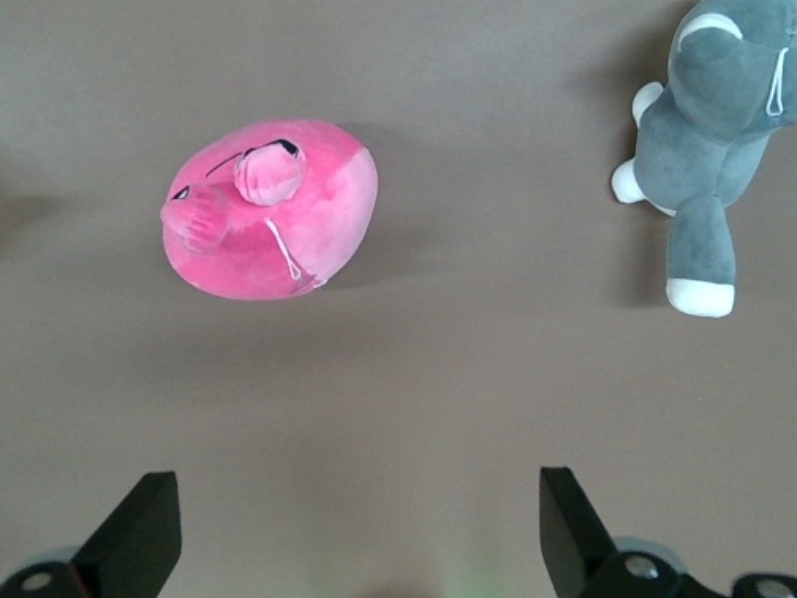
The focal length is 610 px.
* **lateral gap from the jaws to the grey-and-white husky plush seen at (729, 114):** right 25.6 cm
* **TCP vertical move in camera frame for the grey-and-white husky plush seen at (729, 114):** up
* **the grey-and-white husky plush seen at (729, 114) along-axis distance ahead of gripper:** 29.9 cm
